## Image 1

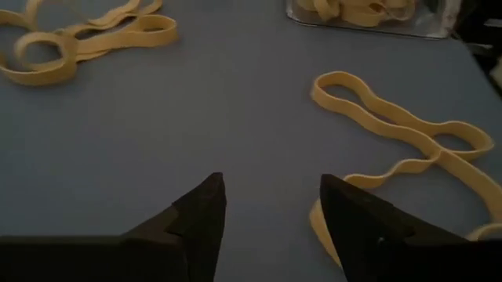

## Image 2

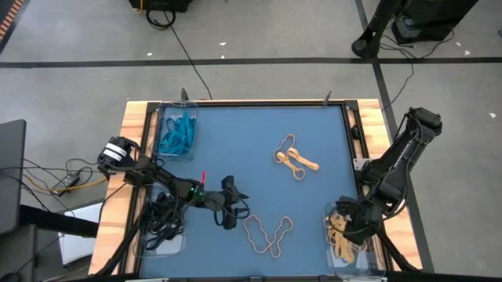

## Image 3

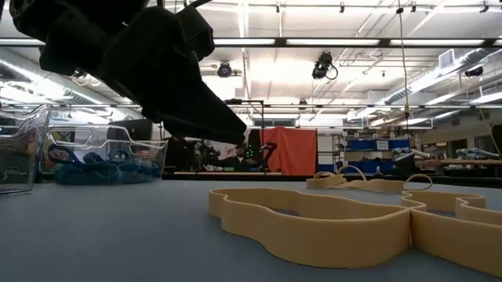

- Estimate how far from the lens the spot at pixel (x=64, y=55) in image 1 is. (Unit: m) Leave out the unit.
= 0.232
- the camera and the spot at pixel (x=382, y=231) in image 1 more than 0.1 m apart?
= no
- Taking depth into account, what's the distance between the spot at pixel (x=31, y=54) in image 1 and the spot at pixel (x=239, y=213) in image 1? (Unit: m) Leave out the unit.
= 0.254
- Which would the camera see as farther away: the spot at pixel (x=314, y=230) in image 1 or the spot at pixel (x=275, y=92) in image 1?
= spot at pixel (x=275, y=92) in image 1
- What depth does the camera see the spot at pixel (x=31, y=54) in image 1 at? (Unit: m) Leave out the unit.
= 0.242
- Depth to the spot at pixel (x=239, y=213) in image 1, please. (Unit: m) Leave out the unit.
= 0.170
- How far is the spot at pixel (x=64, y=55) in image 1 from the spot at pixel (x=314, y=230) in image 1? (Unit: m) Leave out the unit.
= 0.263
